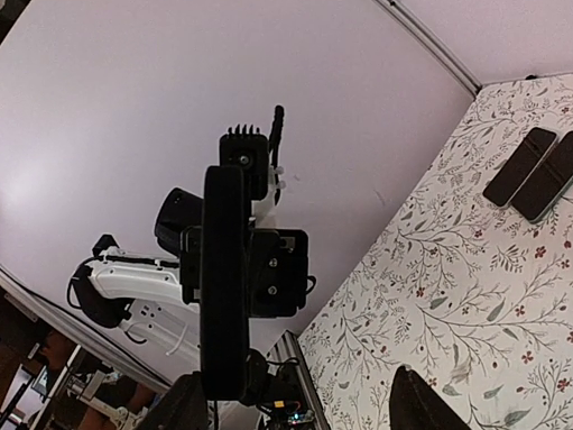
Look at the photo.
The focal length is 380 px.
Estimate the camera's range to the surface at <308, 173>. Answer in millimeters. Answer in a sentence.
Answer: The surface at <308, 173> is at a depth of 799 millimetres.
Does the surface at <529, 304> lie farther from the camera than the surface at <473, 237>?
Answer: No.
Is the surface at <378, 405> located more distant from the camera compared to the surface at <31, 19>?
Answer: No.
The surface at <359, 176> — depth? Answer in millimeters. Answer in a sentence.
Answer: Along the camera's viewing axis, the surface at <359, 176> is 819 millimetres out.
